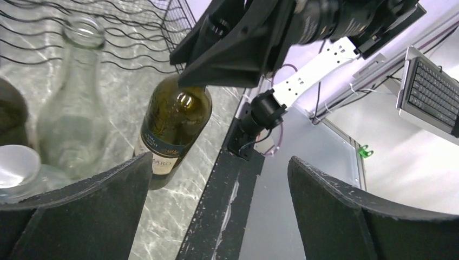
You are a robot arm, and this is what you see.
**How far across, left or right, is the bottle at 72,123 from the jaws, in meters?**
left: 0.172 m

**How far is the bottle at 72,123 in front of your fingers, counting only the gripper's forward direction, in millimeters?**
90 mm

